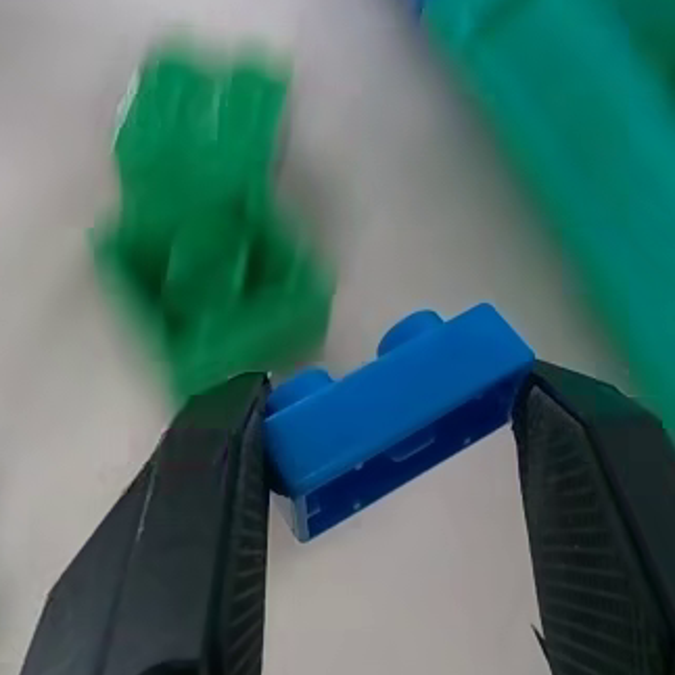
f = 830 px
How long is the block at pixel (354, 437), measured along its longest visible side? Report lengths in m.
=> approx. 0.031m
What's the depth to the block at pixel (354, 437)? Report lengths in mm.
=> approx. 89mm
